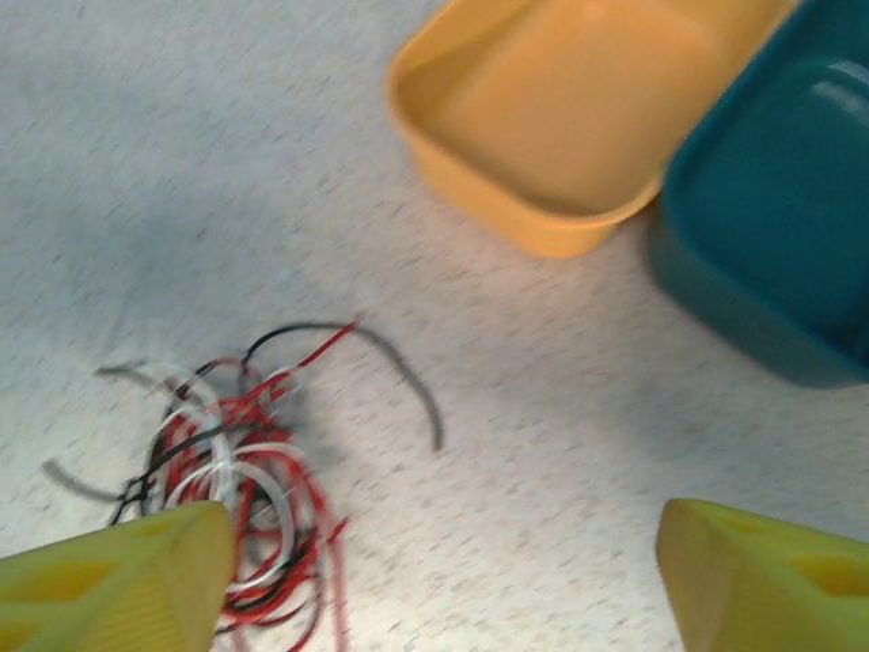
how far up or down should you move the gripper, in its own frame, to line up on the orange bin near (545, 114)?
A. down: 4.5 centimeters
B. up: 4.5 centimeters
B
Is the target, the teal container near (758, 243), left or right of where the fingers are?
A. left
B. right
B
teleop check: sideways distance from claw to the orange bin?
A. right: 7.0 centimeters
B. left: 7.0 centimeters
A
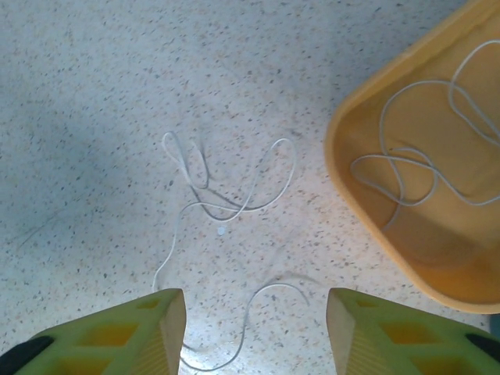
Is the target, the orange bin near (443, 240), left or right of where the fingers are?
A. right
B. left
A
